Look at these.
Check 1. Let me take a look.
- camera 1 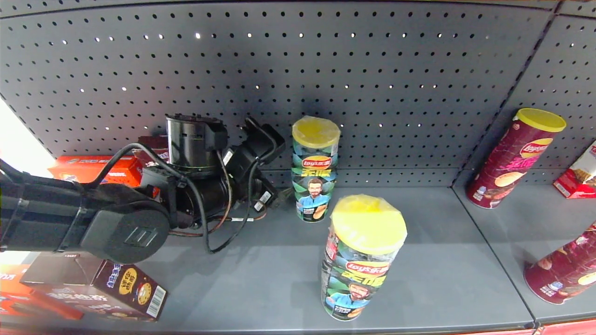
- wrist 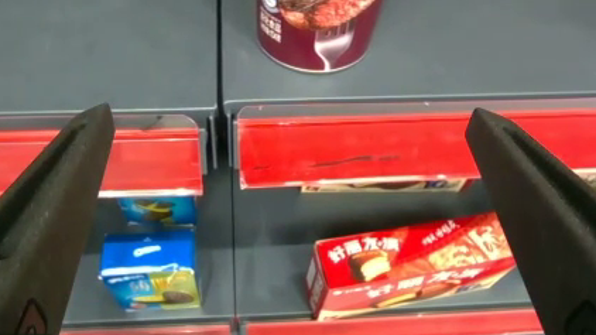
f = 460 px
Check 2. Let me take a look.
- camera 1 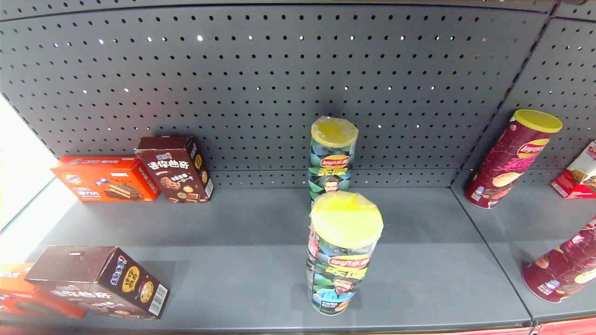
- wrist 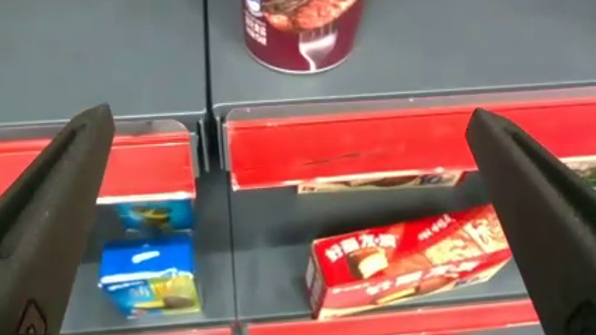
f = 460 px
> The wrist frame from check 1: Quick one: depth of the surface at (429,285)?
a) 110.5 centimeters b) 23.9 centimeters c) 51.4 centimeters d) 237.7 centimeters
c
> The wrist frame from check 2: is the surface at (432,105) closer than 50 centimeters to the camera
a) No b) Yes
b
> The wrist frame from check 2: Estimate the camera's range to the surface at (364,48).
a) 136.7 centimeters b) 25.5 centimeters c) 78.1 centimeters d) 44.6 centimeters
b
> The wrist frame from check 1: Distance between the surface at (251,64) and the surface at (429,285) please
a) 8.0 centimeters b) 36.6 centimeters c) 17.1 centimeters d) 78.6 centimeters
b
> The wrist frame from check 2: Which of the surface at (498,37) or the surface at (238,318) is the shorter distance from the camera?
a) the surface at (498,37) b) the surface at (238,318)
a
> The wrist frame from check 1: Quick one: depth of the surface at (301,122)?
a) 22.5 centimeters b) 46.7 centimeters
a
